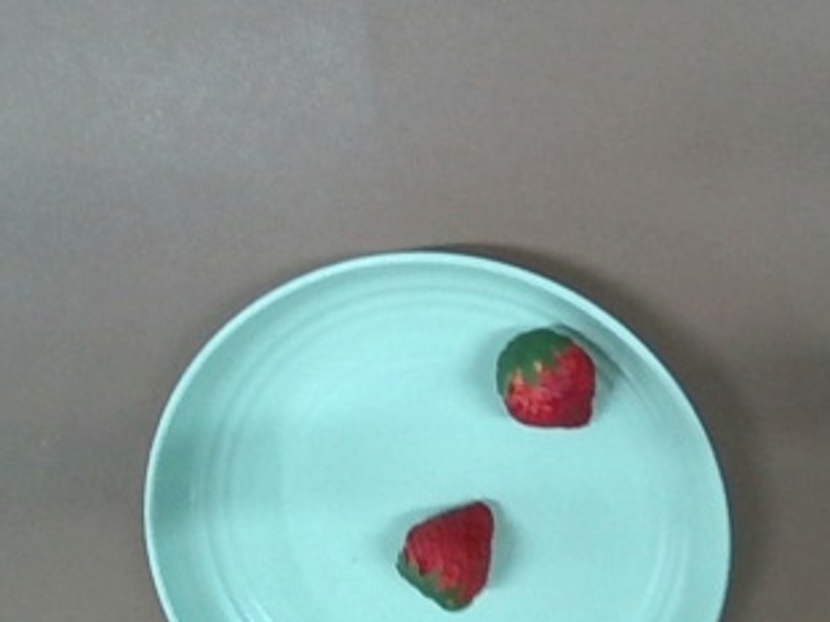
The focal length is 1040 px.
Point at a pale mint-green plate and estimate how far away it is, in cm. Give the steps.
Location: (337, 415)
Edge pixels: (148, 525), (727, 525)
Apparent size = 727 − 148 = 579 px
Real size ≈ 19.8 cm
Depth = focal length × real size ÷ apparent size = 1040 × 19.8 ÷ 579 = 35.6 cm
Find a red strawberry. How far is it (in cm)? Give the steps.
Location: (444, 556)
Edge pixels: (422, 589), (487, 507)
Apparent size = √((487 − 422)² + (589 − 507)²) = 105 px
Real size ≈ 3.7 cm
Depth = focal length × real size ÷ apparent size = 1040 × 3.7 ÷ 105 = 36.6 cm
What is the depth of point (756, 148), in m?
0.33
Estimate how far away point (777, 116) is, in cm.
33.0
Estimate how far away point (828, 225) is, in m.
0.34
